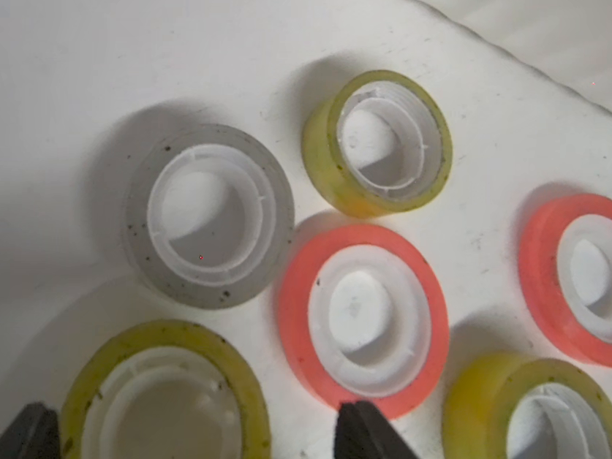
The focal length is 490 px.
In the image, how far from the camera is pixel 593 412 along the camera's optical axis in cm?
17.5

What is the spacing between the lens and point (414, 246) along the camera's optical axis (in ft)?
0.578

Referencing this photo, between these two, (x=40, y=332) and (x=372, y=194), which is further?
(x=372, y=194)

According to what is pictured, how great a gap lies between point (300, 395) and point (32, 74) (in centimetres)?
11.8

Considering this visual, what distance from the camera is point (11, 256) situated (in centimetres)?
12.3

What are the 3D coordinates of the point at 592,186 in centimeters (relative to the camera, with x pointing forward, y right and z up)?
(21.1, 10.4, 1.8)

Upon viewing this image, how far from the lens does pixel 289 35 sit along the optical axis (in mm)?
166

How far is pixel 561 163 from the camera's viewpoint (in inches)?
8.10

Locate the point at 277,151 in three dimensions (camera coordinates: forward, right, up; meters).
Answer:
(0.159, -0.010, 0.024)

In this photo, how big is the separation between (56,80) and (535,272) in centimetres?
16.6

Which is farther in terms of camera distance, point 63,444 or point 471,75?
point 471,75

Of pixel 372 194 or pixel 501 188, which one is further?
pixel 501 188

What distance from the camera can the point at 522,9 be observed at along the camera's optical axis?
0.557ft

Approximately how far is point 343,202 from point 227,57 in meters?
0.058

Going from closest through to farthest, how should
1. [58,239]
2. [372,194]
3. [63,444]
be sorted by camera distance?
[63,444] < [58,239] < [372,194]

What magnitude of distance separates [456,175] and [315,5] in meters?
0.075

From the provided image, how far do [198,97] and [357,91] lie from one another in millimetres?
50

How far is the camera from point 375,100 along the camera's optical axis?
0.536 feet

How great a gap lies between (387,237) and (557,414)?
0.236 ft

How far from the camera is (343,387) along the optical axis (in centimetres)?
15.2

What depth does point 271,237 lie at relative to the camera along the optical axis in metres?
0.137

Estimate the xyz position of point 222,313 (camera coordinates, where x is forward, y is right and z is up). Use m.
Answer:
(0.147, -0.025, -0.022)

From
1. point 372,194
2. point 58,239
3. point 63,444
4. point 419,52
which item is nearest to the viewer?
point 63,444
